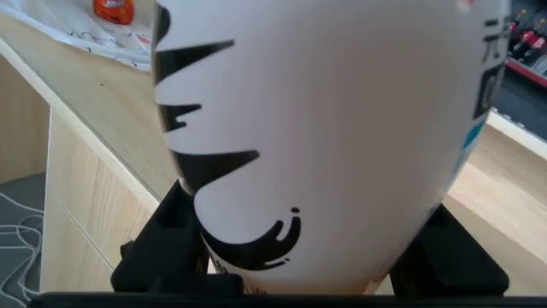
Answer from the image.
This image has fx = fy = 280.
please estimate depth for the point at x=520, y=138 about 42.2 cm
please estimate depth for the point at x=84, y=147 about 28.5 cm
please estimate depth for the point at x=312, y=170 about 5.5 cm
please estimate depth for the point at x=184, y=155 about 6.2 cm
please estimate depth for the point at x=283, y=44 about 4.5 cm
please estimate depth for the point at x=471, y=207 about 53.3 cm
